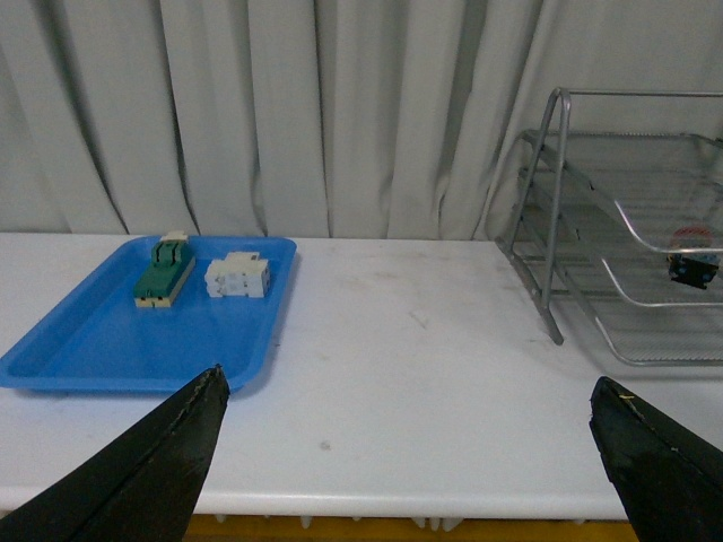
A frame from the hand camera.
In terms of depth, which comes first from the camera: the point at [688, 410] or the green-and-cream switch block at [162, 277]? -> The point at [688, 410]
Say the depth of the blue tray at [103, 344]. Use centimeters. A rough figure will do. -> 51cm
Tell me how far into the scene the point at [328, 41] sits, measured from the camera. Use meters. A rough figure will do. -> 0.58m
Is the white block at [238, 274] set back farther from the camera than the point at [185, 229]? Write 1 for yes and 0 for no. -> 0
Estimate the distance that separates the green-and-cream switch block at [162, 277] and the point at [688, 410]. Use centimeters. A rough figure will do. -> 61cm
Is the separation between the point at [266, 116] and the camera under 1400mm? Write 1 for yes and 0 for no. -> 1
